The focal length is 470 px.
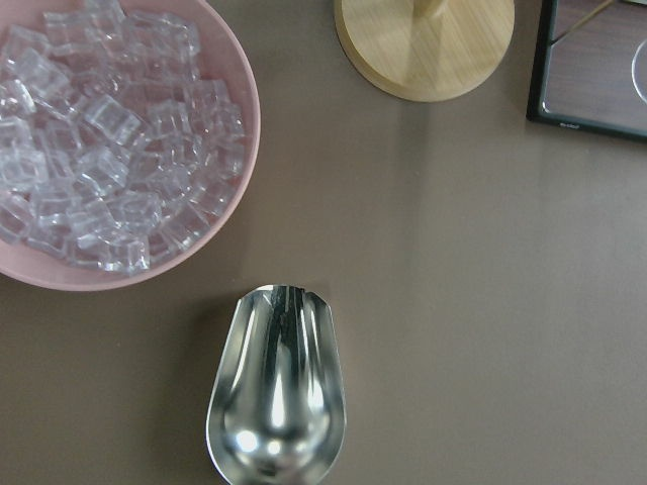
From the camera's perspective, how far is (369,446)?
0.375 meters

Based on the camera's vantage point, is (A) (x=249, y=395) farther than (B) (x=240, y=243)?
No

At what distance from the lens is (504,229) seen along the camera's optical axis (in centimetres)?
39.0

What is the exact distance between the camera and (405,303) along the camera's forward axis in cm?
38.1

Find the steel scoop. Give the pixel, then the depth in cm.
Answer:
(276, 389), 34.5 cm

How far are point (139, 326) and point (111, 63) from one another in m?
0.194

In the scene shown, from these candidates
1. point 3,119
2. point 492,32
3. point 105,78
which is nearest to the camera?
point 3,119

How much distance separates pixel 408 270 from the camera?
38.2cm

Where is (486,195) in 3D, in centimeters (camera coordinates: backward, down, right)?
(-39.0, -3.8, 13.5)

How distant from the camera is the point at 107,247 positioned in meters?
0.295

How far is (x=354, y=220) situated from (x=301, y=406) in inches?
5.87

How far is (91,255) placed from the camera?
11.63 inches

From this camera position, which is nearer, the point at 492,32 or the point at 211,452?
the point at 211,452

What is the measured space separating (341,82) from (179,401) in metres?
0.286

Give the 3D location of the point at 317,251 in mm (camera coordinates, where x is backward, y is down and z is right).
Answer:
(-377, 8, -5)

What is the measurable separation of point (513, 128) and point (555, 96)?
0.043m

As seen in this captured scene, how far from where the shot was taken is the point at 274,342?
13.85 inches

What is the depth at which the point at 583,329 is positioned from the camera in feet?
1.288
